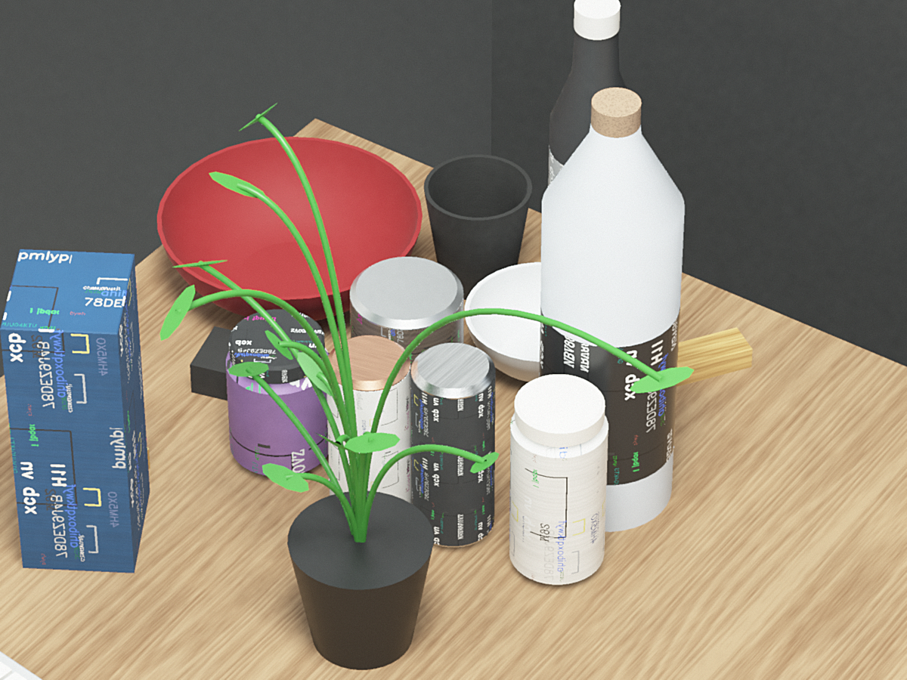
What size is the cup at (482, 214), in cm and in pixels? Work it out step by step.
Actual size ~ 8.5 cm
Endpoints: (471, 155), (493, 272)
Size in pixels = sqrt((493 - 471)**2 + (272 - 155)**2) = 119 px
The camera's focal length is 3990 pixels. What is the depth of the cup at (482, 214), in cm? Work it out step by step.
Distance = focal length * actual size / size in pixels = 3990 * 8.5 / 119 = 285.0 cm
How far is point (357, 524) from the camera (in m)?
2.44
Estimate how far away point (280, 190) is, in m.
2.81
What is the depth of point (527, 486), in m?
2.48
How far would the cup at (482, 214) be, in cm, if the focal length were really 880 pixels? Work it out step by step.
Distance = focal length * actual size / size in pixels = 880 * 8.5 / 119 = 62.9 cm
